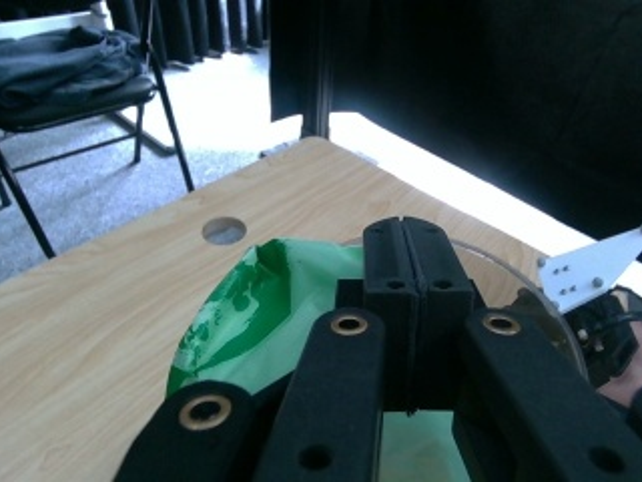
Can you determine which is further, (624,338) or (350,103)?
(350,103)

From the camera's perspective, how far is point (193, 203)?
548 mm

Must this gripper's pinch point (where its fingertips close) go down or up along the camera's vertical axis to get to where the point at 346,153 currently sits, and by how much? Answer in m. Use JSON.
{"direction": "up", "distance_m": 0.140}

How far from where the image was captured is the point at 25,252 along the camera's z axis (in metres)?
1.296

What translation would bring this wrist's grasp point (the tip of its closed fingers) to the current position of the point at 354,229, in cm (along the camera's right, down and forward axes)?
(2.2, -2.1, 41.9)

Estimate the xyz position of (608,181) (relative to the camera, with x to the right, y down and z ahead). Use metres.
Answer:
(0.800, -0.165, 1.139)

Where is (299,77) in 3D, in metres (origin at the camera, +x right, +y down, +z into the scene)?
(-0.070, -0.570, 1.529)

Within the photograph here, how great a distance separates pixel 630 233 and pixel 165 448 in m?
0.341

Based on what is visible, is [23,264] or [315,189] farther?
[23,264]

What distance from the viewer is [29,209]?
112.8 cm

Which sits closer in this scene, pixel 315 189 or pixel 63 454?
pixel 63 454

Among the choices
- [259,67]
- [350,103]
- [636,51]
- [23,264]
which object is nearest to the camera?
[636,51]

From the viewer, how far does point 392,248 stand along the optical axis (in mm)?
99

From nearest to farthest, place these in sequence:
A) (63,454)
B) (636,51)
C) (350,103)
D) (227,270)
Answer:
(63,454) → (227,270) → (636,51) → (350,103)

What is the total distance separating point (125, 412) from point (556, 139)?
49.36 inches

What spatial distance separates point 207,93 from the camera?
209.9 cm

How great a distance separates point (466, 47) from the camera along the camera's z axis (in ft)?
4.140

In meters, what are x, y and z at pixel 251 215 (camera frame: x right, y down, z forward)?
(-0.082, -0.030, 0.538)

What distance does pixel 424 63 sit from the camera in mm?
1383

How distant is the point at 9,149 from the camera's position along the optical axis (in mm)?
1647

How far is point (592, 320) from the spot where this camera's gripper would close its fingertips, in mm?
265

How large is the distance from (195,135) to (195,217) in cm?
138.4

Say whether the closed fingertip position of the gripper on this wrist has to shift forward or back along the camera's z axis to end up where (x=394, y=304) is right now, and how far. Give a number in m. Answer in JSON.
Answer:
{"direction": "back", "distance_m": 0.032}

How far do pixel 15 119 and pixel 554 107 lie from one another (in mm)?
1334

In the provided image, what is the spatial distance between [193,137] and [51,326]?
4.914ft

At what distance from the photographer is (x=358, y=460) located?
4.8 cm

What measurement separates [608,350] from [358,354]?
1.055 ft
